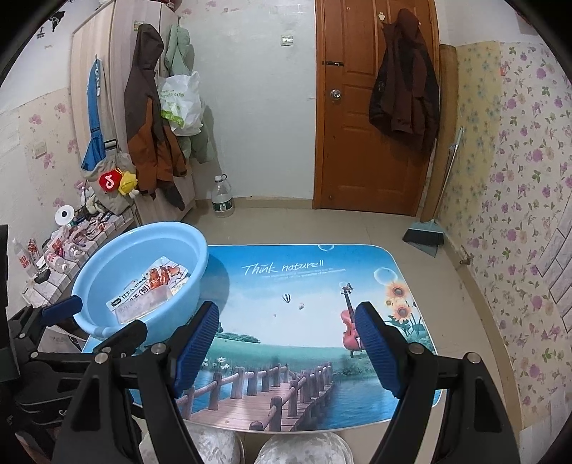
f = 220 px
Of pixel (440, 172) and the light blue basin at (118, 257), the one in front from the camera's view is the light blue basin at (118, 257).
Of pixel (257, 243) and the snack packet at (150, 282), the one in front from the camera's view is the snack packet at (150, 282).
Of pixel (308, 222) and the picture-printed table at (304, 286), the one in front from the camera's view is the picture-printed table at (304, 286).
